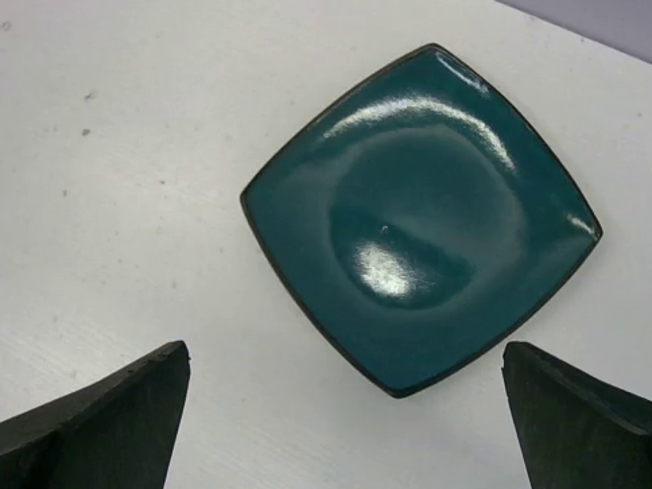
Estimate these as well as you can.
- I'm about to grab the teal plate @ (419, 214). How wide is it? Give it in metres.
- Approx. 0.187 metres
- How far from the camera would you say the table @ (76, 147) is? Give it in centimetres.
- Approx. 38.2 centimetres
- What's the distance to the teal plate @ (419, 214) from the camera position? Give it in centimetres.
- Approx. 33.8 centimetres
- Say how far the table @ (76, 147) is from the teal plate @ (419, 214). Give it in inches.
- Approx. 10.0 inches
